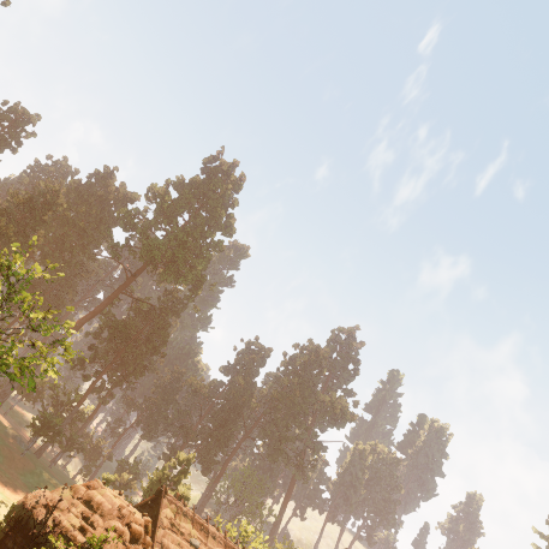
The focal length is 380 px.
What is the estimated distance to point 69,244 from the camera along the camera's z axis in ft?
186

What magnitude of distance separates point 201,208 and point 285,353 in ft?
111

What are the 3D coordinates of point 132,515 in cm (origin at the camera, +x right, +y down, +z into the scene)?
(-780, 1318, 1994)

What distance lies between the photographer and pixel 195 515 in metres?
28.3

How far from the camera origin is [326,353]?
77503 mm

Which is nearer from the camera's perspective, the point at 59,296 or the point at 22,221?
the point at 22,221

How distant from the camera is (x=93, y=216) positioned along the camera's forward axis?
60.7 meters

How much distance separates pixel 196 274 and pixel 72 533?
4385cm

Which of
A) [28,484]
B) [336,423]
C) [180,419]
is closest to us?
[28,484]

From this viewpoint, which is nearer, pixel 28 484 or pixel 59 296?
pixel 28 484

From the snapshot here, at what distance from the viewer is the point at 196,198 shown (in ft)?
201

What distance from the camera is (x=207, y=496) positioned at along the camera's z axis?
62.3 m

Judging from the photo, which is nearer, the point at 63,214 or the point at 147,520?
the point at 147,520

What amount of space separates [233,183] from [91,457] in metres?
51.4

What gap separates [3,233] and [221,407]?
43424 mm

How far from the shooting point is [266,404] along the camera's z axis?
246 ft

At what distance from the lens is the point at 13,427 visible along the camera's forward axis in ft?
174

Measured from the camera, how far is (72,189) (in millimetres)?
57231

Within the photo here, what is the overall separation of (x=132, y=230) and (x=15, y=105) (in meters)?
23.6

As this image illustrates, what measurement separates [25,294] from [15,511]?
10716mm

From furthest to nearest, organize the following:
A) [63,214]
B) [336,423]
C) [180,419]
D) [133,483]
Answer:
[336,423], [180,419], [133,483], [63,214]

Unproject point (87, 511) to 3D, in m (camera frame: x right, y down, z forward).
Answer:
(-10.00, 12.56, 19.13)

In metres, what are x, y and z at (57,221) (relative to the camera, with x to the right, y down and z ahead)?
(-33.49, -8.14, 55.71)
